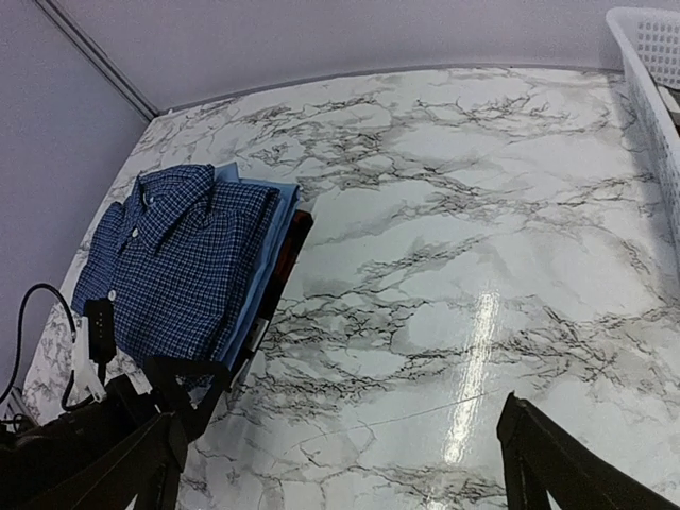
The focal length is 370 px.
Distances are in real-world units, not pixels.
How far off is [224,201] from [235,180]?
39 millimetres

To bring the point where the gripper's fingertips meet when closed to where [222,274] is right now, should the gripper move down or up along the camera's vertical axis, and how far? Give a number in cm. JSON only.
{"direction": "up", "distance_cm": 3.2}

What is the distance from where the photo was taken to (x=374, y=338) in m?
0.323

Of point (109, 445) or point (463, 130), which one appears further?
point (463, 130)

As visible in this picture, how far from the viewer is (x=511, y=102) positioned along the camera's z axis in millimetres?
387

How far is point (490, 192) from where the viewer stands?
0.345 meters

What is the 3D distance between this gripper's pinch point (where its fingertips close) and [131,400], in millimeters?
194

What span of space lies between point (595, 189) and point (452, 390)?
24.2 cm

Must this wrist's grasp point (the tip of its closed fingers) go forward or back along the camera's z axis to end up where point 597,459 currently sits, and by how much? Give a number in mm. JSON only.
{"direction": "back", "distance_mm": 37}

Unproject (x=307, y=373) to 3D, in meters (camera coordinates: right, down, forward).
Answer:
(-0.022, 0.114, 0.331)

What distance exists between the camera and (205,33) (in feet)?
1.801

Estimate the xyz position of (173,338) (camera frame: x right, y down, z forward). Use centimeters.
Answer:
(-14.2, 7.7, 30.3)

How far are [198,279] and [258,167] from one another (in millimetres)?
224

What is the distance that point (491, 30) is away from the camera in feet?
1.308

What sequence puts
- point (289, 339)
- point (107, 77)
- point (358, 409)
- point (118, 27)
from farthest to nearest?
point (107, 77)
point (118, 27)
point (289, 339)
point (358, 409)

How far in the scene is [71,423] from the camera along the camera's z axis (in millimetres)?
190

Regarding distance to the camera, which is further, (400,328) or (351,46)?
(351,46)

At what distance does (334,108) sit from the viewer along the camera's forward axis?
19.79 inches

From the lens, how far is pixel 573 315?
0.259 metres

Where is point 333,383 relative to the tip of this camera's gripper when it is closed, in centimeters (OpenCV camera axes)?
(0.1, 6.6, 22.3)

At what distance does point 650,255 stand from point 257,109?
592mm

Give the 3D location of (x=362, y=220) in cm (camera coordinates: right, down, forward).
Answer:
(3.4, -3.4, 39.0)

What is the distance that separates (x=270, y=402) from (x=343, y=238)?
18.4 cm

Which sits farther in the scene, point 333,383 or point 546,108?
point 546,108

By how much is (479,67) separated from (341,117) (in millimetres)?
210

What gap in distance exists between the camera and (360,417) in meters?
0.292

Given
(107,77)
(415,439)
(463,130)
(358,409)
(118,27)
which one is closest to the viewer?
(415,439)
